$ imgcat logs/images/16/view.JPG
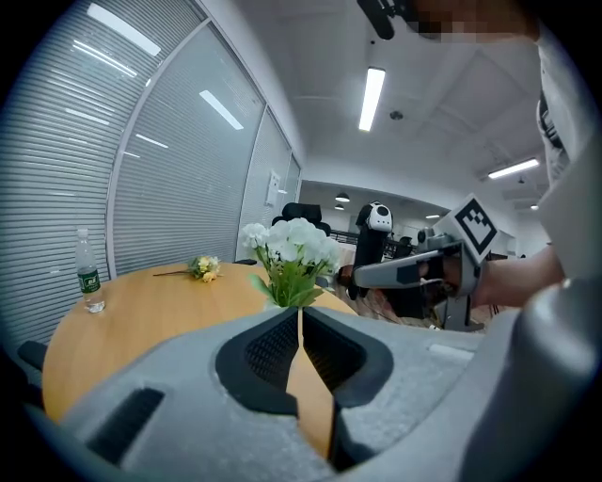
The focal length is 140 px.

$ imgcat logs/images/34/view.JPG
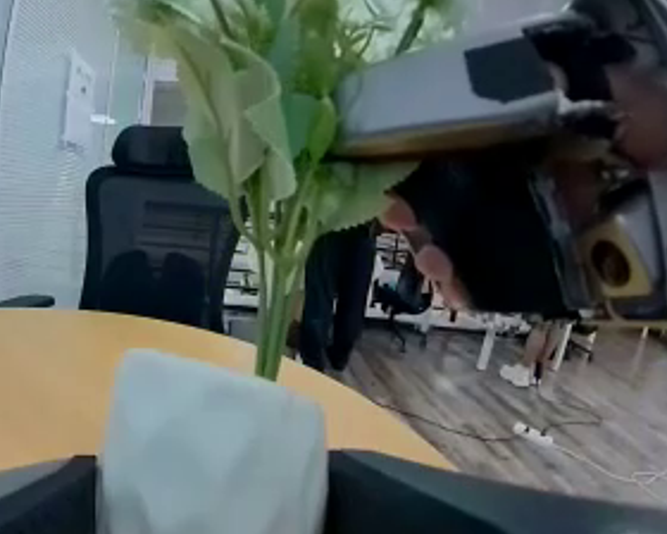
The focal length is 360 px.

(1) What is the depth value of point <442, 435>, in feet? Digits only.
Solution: 6
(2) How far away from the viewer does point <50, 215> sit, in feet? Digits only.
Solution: 4
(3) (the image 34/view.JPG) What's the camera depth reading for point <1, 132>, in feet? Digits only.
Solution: 3
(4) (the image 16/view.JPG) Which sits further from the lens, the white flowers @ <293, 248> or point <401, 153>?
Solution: point <401, 153>
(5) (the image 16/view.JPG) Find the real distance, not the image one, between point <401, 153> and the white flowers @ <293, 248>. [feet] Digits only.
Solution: 14
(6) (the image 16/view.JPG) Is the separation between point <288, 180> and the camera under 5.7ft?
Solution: no
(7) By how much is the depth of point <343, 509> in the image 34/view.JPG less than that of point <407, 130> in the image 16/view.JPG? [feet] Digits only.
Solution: 7
